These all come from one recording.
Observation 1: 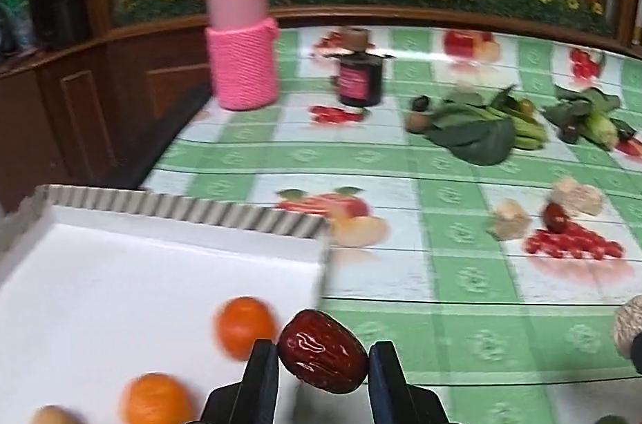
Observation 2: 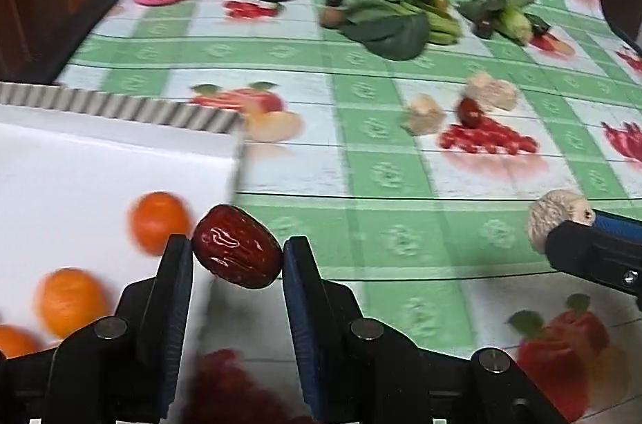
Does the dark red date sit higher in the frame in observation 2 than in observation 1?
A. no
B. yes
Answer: B. yes
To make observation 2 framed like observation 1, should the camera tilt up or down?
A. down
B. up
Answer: B. up
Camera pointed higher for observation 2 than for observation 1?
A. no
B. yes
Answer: A. no
